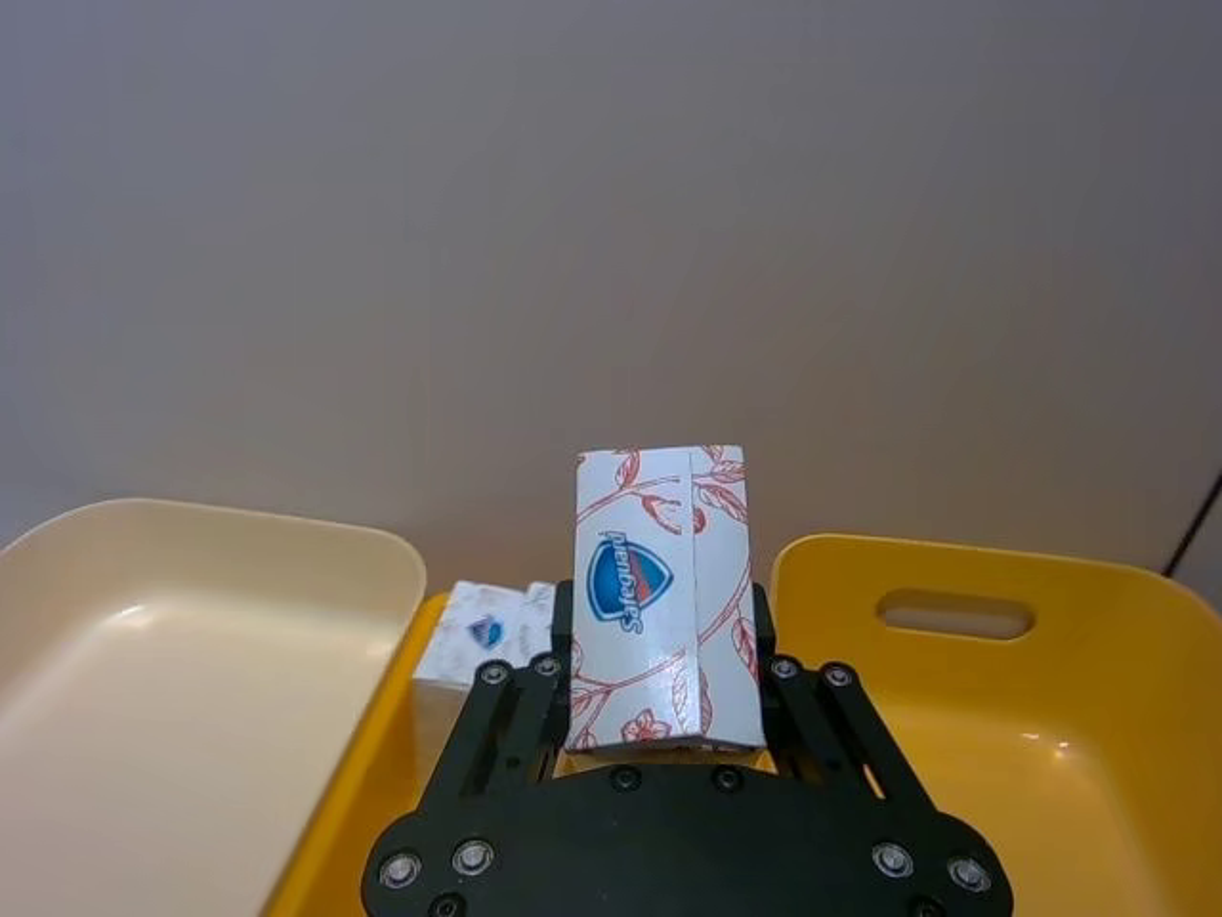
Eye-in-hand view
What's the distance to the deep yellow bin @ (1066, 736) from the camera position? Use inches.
16 in
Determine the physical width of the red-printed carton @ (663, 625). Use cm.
3 cm
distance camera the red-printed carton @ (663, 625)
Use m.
0.14 m
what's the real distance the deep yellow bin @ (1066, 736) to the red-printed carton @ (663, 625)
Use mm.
382 mm
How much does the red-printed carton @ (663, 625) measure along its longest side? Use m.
0.06 m
